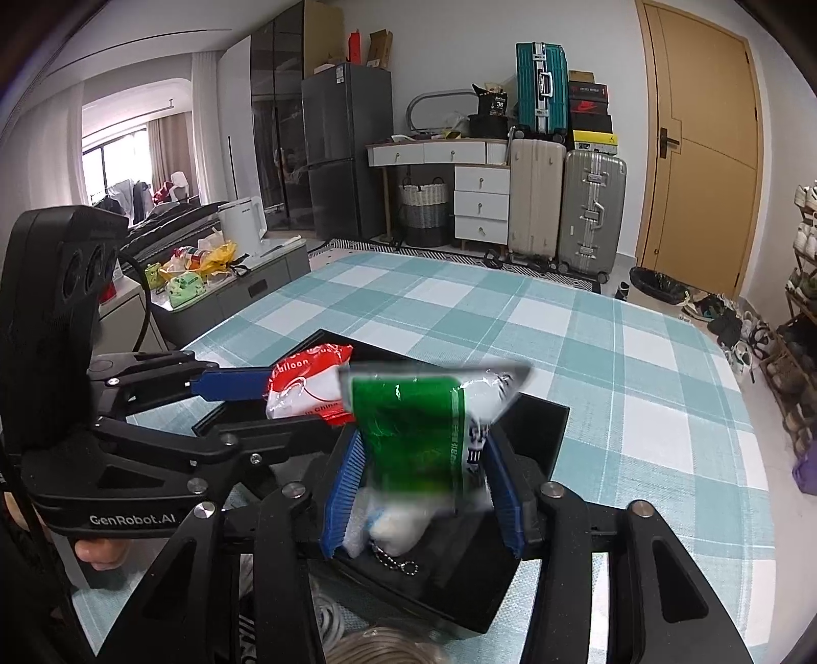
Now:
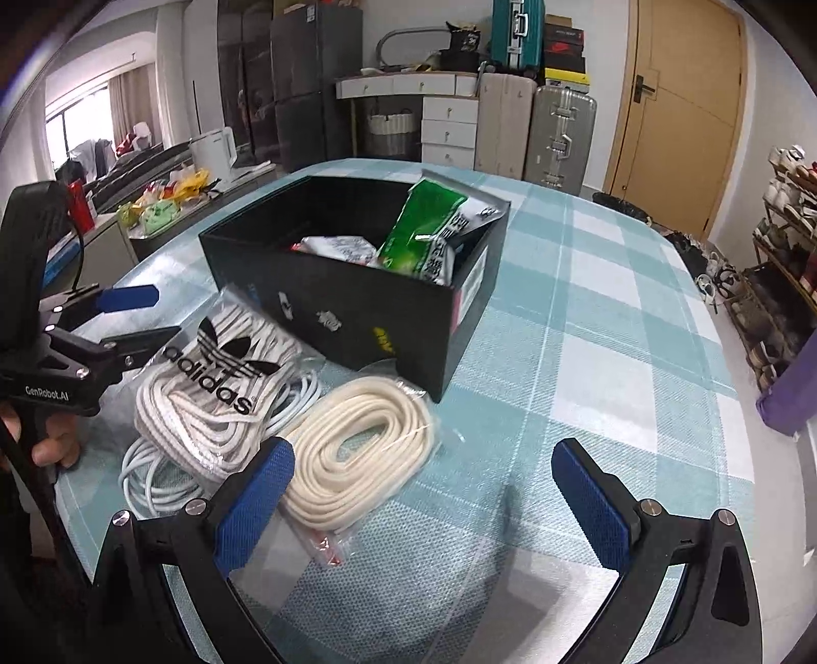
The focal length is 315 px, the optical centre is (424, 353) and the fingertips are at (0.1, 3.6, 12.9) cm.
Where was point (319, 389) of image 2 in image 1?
[342, 625]
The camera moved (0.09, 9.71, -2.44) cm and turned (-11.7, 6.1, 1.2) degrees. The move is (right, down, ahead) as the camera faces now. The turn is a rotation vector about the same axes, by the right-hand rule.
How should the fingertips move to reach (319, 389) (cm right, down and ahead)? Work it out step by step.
Same point in image 1: (342, 625)
Lens distortion: too large to triangulate
Estimated depth ≈ 15.7 cm
Right of the camera ≈ -5.5 cm
Down from the camera ≈ 1.9 cm
From the fingertips = (right, down, depth) - fingertips = (-5.5, 1.9, 15.7) - (0.1, 3.6, 12.9) = (-5.6, -1.7, 2.8) cm
Would the fingertips close on that exact spot? no
